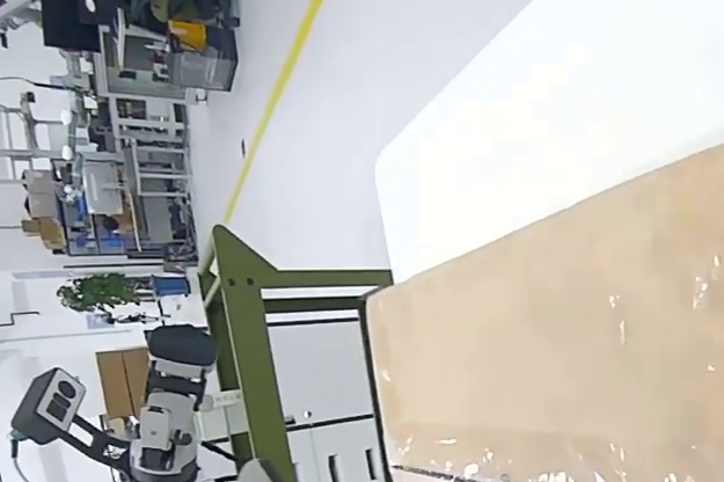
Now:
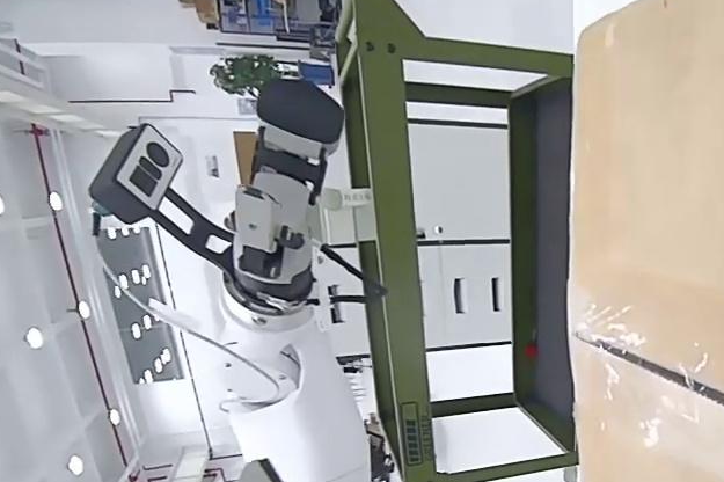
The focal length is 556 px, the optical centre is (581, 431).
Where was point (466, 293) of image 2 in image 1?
[341, 468]
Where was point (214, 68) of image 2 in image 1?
[62, 290]
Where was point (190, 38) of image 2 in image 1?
[35, 264]
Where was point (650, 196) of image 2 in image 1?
[419, 380]
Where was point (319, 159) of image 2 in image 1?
[200, 378]
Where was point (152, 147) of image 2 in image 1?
[62, 384]
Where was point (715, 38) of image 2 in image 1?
[428, 307]
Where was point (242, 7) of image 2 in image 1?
[91, 232]
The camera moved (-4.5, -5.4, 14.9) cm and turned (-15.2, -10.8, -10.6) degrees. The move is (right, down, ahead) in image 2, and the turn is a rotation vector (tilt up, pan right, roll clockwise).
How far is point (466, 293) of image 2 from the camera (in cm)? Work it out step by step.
In image 1: (341, 468)
Lens distortion: small
With the camera's turn undone = (341, 468) rotated by (15.2, 10.8, 10.6) degrees = (463, 287)
Disparity in y = 287 - 293 = -6 px, too small to triangulate
Depth: about 186.6 cm
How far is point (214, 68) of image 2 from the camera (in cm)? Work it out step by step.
In image 1: (62, 290)
Lens distortion: too large to triangulate
Depth: about 472.9 cm
